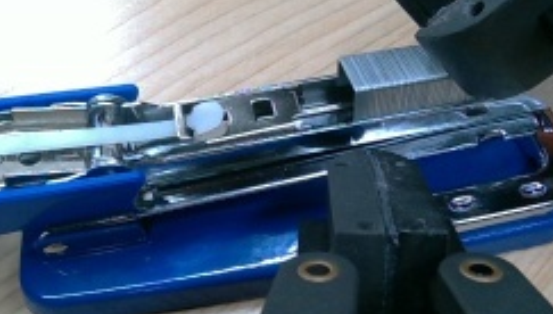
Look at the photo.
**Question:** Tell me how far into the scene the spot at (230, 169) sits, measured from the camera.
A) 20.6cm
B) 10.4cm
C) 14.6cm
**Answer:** B)

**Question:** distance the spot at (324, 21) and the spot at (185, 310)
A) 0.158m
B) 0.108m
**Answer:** B)

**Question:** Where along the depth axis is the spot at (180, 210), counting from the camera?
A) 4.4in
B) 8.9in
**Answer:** A)

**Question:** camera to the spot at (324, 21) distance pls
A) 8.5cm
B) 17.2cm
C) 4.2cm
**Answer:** B)

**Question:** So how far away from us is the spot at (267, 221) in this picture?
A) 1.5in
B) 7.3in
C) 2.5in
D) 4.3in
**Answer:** D)

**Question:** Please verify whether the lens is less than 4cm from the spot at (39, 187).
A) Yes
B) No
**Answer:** B)

